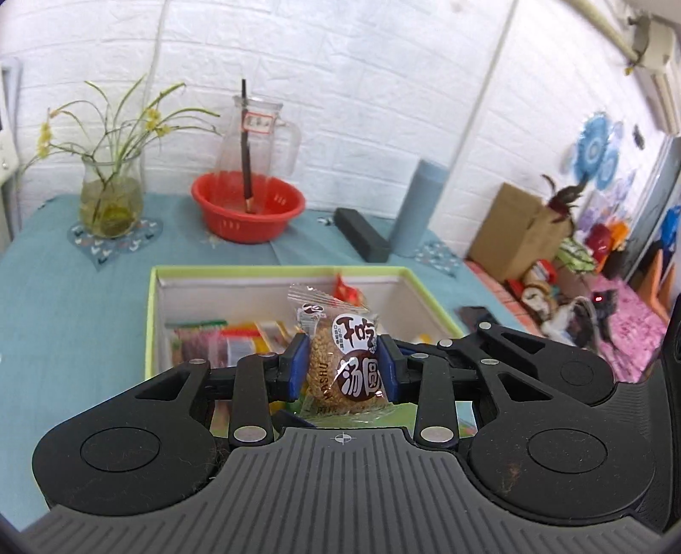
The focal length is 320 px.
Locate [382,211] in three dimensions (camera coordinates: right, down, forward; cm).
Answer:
(8.4, -13.2, 74.2)

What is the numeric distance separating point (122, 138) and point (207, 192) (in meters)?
0.178

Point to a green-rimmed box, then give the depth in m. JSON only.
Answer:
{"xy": [150, 307], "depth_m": 0.209}

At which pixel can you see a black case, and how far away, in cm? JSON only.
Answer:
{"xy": [361, 234], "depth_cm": 56.5}

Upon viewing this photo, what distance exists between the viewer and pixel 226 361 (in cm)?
23.6

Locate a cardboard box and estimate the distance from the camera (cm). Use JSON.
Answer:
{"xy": [519, 230], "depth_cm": 78.0}

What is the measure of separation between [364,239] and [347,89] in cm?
28.8

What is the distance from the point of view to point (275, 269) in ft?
0.989

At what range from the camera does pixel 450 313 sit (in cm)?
49.4

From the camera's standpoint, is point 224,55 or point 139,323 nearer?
point 139,323

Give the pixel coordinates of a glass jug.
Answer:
[255, 136]

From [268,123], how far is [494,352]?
42.6 cm

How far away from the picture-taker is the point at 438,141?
0.674 meters

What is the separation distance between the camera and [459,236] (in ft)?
2.929

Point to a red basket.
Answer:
(249, 209)

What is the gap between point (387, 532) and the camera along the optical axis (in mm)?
36

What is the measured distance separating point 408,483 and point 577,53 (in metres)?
1.151

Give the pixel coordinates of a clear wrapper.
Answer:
[340, 362]

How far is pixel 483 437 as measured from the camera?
57 millimetres

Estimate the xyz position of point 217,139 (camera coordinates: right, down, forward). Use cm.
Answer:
(-23.3, -23.0, 50.6)

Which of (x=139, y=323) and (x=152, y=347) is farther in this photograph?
(x=139, y=323)

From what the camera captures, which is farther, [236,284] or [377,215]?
[377,215]

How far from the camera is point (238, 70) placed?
0.442 meters
